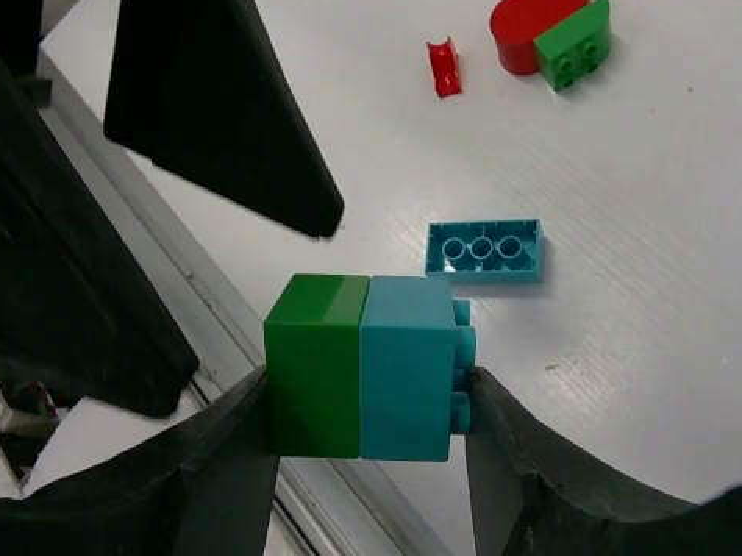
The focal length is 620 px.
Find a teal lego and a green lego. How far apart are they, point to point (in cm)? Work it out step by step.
Teal lego: pixel (416, 333), depth ≈ 12.0 cm
Green lego: pixel (311, 328), depth ≈ 12.1 cm
Difference across the image ≈ 2.1 cm
Depth difference = 12.1 − 12.0 = 0.1 cm
Straight-line distance = √(difference across the image² + depth difference²) = √(2.1² + 0.1²) = 2.1 cm
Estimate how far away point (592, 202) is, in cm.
35.0
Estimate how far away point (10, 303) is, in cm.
9.3
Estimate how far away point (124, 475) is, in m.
0.08
